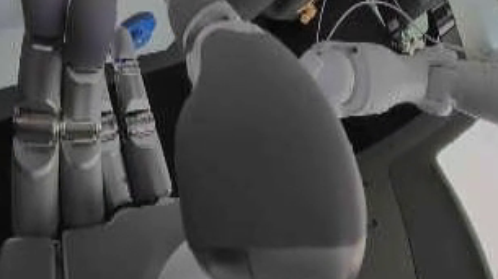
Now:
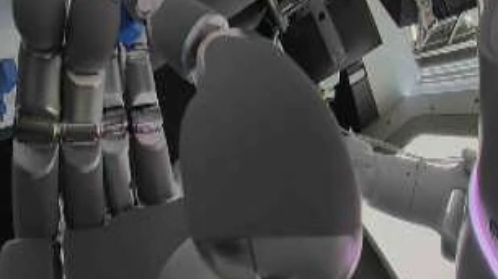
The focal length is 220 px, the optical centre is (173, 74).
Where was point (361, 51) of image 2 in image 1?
out of view
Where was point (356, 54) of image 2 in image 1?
out of view
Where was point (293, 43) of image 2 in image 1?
out of view
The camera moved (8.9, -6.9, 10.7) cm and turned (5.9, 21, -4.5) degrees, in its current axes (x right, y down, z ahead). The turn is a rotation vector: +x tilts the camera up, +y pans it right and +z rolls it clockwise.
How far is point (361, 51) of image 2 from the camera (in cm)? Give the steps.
In image 1: out of view, so can't triangulate
Depth by eye ≈ 89.2 cm
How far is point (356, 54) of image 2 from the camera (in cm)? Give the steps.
In image 1: out of view, so can't triangulate
Depth by eye ≈ 91.6 cm
